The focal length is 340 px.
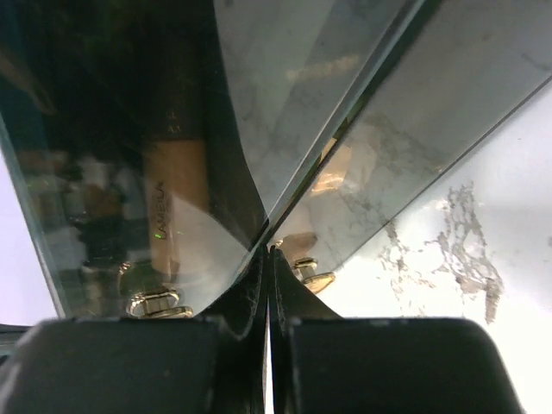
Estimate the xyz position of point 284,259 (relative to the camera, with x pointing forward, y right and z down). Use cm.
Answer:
(12.7, 0.4, 1.9)

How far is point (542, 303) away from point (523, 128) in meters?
0.067

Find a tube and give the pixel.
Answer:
(172, 198)

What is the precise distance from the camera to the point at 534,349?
13.2 cm

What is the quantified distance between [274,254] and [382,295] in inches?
3.76

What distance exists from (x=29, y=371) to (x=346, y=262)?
20.2 centimetres

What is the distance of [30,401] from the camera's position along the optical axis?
0.099 ft

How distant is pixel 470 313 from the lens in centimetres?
15.3

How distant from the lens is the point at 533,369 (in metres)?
0.133

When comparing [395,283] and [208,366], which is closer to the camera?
[208,366]

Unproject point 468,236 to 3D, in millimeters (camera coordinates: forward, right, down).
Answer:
(150, 87, 13)

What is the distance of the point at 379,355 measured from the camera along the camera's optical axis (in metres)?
0.032

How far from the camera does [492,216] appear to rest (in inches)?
5.53

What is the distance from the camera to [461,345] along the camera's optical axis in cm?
3.3

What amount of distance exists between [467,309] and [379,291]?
0.175ft

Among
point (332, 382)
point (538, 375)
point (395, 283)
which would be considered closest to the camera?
point (332, 382)

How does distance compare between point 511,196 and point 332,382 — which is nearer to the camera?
point 332,382

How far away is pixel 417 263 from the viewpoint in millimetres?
175
